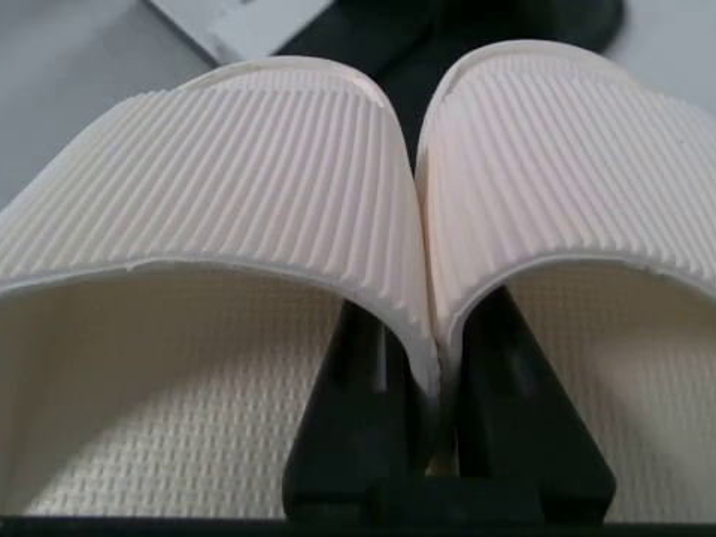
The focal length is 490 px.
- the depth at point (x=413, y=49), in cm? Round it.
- 38 centimeters
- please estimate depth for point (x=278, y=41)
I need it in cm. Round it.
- 44 centimeters
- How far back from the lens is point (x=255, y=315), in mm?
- 136 millimeters
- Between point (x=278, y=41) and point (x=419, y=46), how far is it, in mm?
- 136 millimeters
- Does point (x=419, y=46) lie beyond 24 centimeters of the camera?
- Yes
